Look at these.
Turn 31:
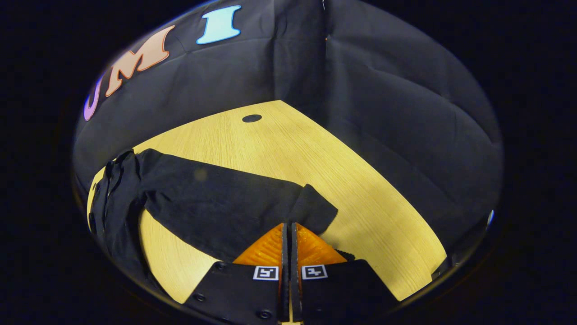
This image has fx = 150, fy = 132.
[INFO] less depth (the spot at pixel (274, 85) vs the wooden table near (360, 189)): The wooden table near (360, 189).
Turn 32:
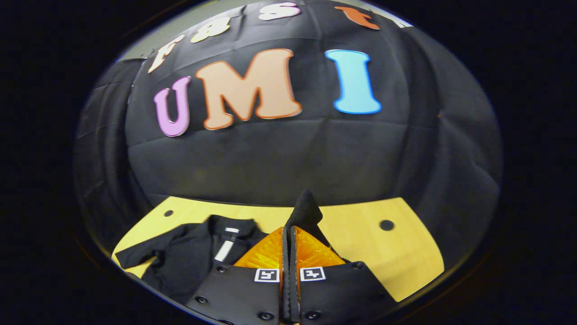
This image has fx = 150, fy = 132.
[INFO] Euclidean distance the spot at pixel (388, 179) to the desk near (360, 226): 25.0 cm.
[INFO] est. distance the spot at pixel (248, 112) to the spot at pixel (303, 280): 49.0 cm.
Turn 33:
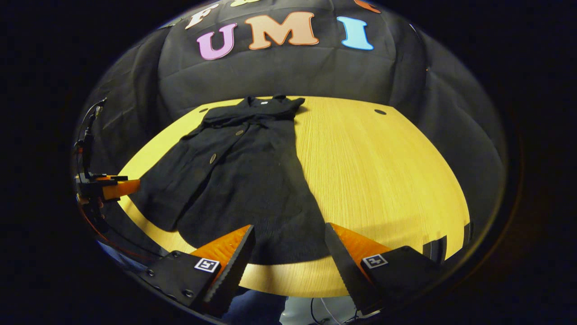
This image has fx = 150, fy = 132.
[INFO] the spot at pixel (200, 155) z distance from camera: 28.2 cm.
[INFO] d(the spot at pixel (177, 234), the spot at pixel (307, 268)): 18.5 cm.
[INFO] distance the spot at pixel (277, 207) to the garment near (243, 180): 7.4 cm.
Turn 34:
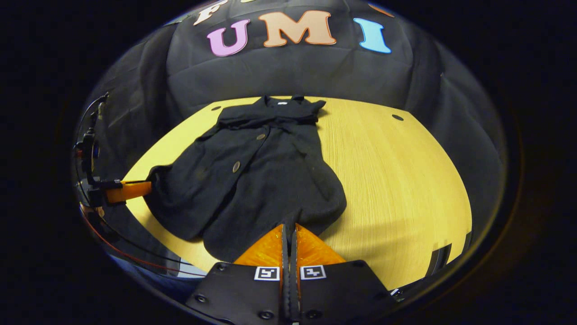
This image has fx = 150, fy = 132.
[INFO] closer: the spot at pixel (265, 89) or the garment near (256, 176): The garment near (256, 176).
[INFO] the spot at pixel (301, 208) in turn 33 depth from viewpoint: 18.3 cm.
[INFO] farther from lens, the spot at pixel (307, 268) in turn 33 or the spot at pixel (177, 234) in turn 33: The spot at pixel (177, 234) in turn 33.
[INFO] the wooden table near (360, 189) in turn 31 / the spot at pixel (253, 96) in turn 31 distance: 51.1 cm.
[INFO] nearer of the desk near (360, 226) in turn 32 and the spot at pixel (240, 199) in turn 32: The desk near (360, 226) in turn 32.
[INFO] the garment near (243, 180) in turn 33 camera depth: 22.3 cm.
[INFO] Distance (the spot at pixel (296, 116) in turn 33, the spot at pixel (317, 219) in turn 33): 34.1 cm.
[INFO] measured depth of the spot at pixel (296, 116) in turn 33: 39.8 cm.
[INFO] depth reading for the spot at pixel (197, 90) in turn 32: 40.5 cm.
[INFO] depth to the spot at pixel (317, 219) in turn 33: 16.8 cm.
